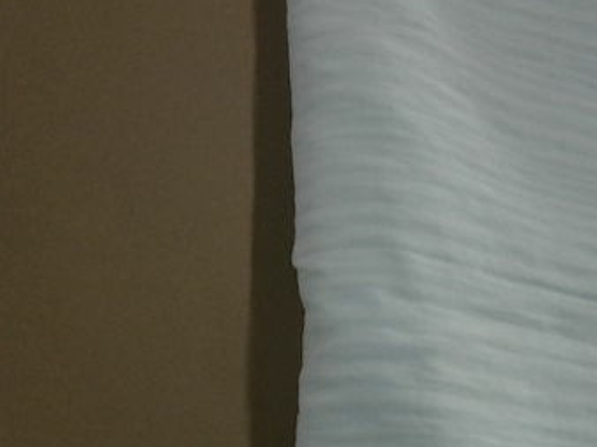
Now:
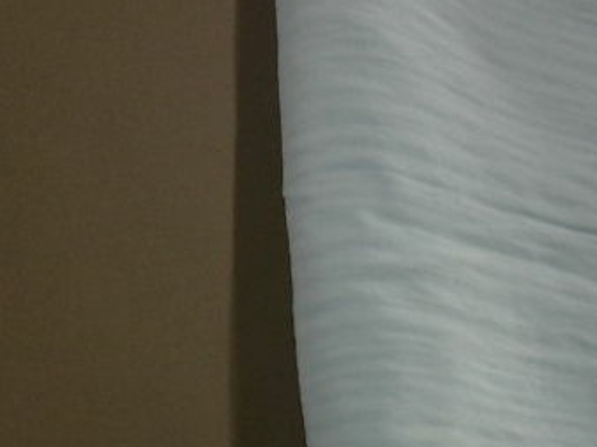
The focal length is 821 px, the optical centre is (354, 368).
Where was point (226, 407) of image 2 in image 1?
out of view
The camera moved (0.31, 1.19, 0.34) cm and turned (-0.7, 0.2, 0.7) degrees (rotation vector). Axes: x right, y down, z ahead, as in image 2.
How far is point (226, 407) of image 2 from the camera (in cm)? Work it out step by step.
Same point in image 1: out of view, so can't triangulate
Depth ≈ 16.7 cm
